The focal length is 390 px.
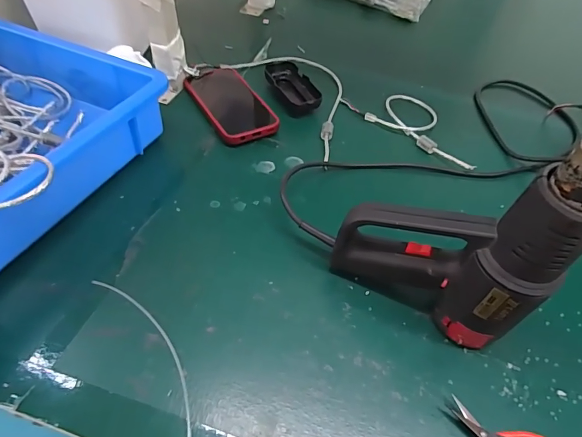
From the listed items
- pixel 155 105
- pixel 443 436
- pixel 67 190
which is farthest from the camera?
pixel 155 105

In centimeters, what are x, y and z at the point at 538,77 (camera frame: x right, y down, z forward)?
(92.4, -52.4, 147.1)

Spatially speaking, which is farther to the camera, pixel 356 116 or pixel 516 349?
pixel 356 116

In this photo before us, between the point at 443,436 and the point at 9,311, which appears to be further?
the point at 9,311

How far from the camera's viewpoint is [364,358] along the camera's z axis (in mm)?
352

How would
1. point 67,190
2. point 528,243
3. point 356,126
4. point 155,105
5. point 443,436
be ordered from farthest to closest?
1. point 356,126
2. point 155,105
3. point 67,190
4. point 443,436
5. point 528,243

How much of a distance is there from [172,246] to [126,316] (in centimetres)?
8.6

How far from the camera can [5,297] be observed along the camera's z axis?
37.2 centimetres

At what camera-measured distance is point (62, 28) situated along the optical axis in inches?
23.26

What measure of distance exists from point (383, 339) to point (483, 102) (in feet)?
1.460

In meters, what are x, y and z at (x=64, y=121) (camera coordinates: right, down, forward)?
(-0.286, -0.122, 0.513)

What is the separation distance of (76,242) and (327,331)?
27.7 cm

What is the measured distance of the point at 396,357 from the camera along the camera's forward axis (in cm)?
35.4

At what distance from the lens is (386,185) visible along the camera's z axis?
1.653ft

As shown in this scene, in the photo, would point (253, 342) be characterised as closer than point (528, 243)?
No

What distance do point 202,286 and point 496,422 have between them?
0.292 meters

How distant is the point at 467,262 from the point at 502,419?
0.461 feet

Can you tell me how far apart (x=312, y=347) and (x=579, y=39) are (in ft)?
5.001

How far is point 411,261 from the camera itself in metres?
0.356

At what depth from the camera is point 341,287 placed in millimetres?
401

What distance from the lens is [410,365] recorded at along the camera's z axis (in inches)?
13.84

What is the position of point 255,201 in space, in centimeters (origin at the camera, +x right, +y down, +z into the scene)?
(-4.1, -1.9, 47.0)

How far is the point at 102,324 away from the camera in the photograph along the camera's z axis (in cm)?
35.6
